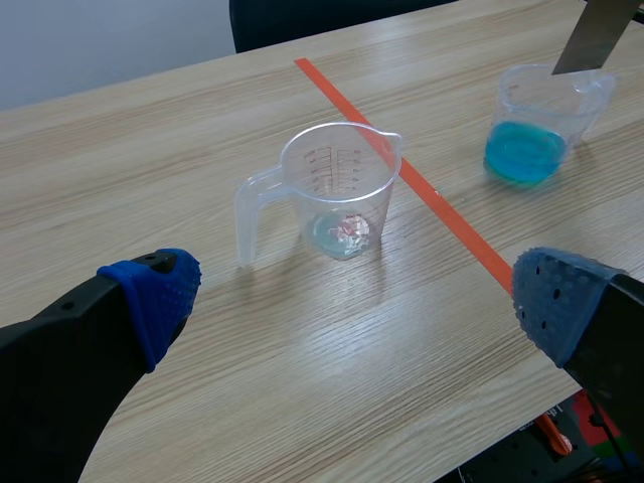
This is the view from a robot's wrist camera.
Quick one: depth of the surface at (x=513, y=394)? Write numbers in words.
Answer: Two hundred seventy-five millimetres.
Quick one: depth of the surface at (x=234, y=389)? Write numbers in words.
Answer: Two hundred eighty-three millimetres.
Quick one: depth of the surface at (x=446, y=22)? Write numbers in words.
Answer: Six hundred sixty-three millimetres.
Quick one: depth of the surface at (x=505, y=306)? Write numbers in words.
Answer: Three hundred nineteen millimetres.
Quick one: depth of the surface at (x=372, y=91)? Write numbers in words.
Answer: Five hundred twenty-nine millimetres.
Quick one: depth of the surface at (x=71, y=184)? Write numbers in words.
Answer: Four hundred twenty-six millimetres.
